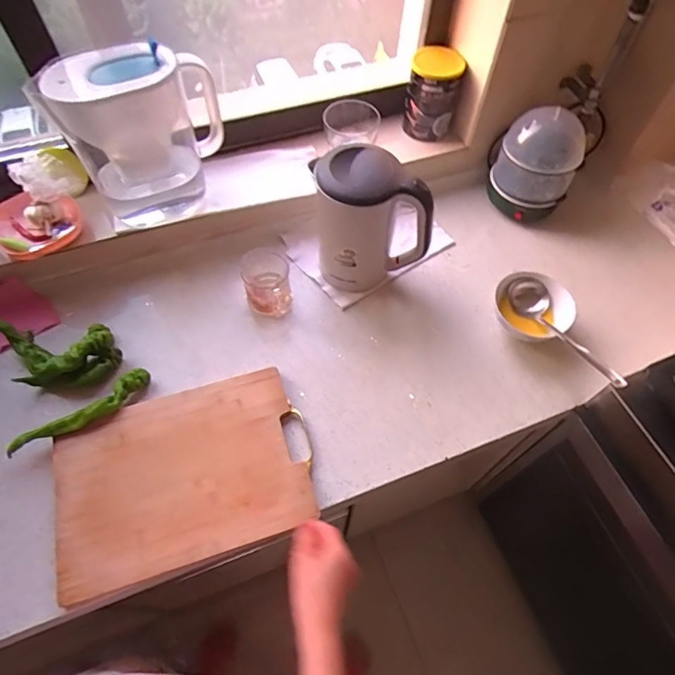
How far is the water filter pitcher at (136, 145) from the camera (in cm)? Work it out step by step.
Edge pixels: (68, 55), (183, 212)
True size: about 32.3 cm
Size in the image = sqrt((183 - 68)^2 + (212 - 55)^2) = 195 px
Focal length: about 470 px
Distance = focal length * true size / size in the image = 470 * 32.3 / 195 = 77.9 cm
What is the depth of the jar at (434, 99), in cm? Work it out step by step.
Edge pixels: (443, 45), (421, 141)
True size: about 19.8 cm
Size in the image = sqrt((443 - 421)^2 + (141 - 45)^2) = 98 px
Distance = focal length * true size / size in the image = 470 * 19.8 / 98 = 95.0 cm
